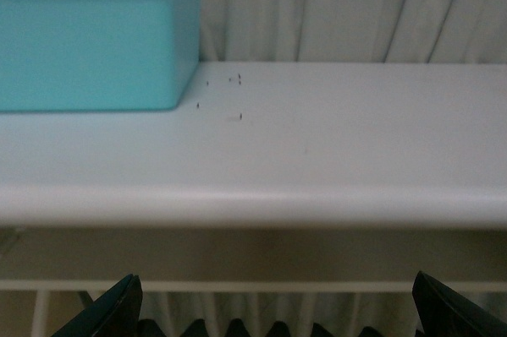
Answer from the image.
* **the teal box located at x=141, y=53 lateral position vs fingertips (cm; positive means right):** -10.4
* **forward gap from the gripper tips along the tool axis to the teal box located at x=141, y=53 (cm):** 27.3
